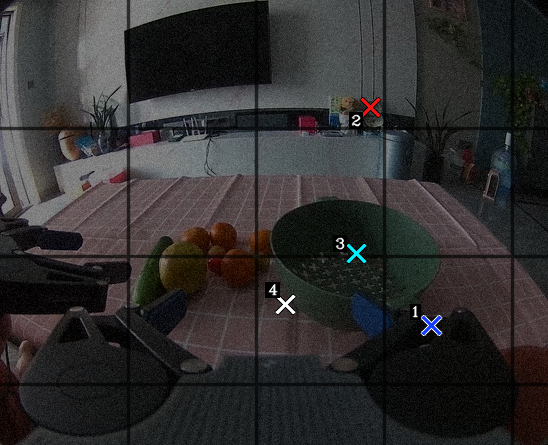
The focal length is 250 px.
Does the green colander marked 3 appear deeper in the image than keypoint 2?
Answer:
no
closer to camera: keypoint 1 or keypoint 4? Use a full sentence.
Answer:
Of keypoint 4 and keypoint 1, the one nearer the lens is keypoint 1.
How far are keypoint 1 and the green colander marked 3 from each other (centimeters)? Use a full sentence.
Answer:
From keypoint 1 to the green colander marked 3 it is 29.7 centimetres.
